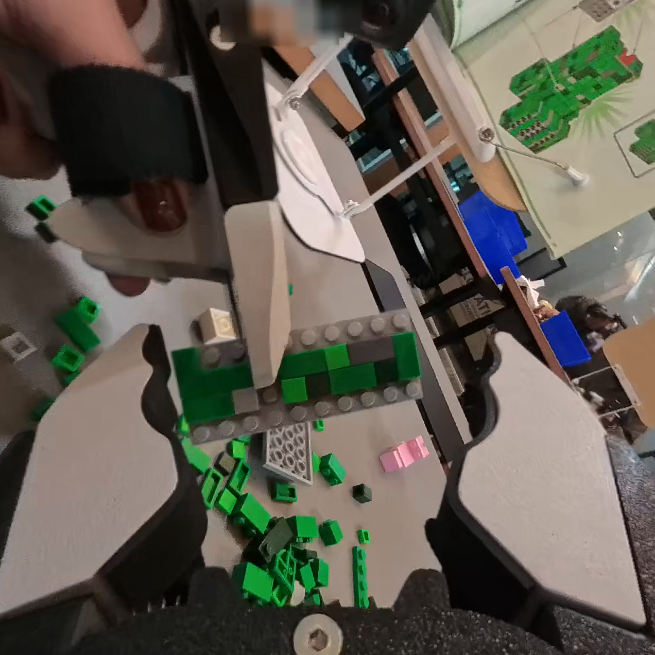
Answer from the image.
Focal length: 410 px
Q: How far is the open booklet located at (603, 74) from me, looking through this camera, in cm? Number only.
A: 35.1
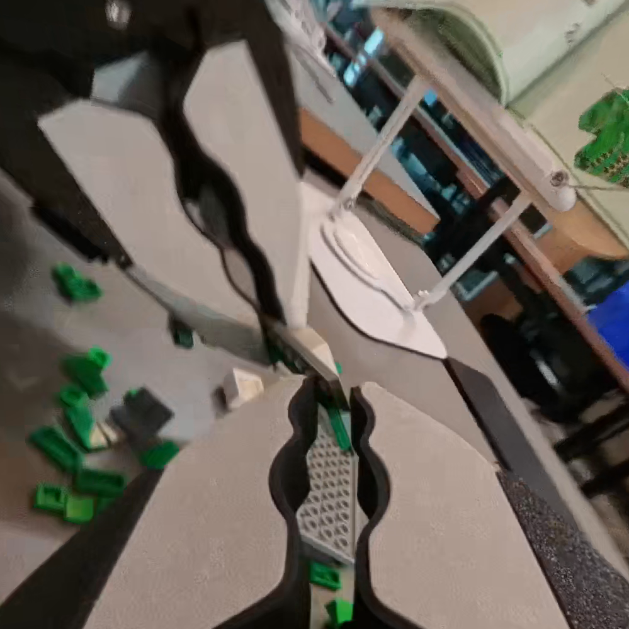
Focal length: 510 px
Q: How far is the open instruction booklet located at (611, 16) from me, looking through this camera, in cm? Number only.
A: 40.9
